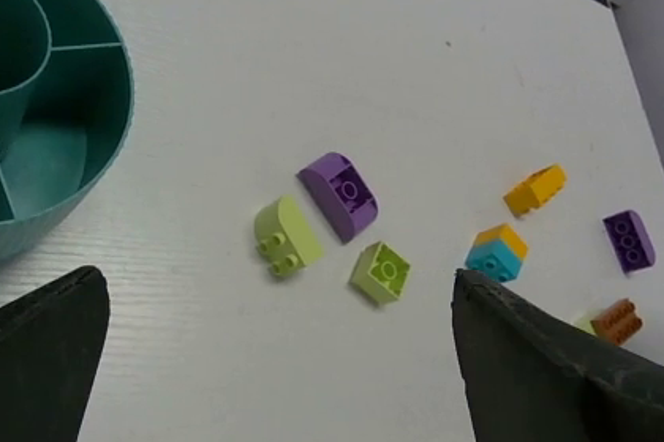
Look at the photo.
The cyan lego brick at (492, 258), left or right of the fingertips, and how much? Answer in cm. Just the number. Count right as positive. +16.1
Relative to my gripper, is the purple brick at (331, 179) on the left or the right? right
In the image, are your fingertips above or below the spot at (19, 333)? above
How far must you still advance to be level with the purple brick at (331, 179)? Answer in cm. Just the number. 21.7
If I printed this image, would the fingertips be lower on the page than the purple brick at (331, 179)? yes
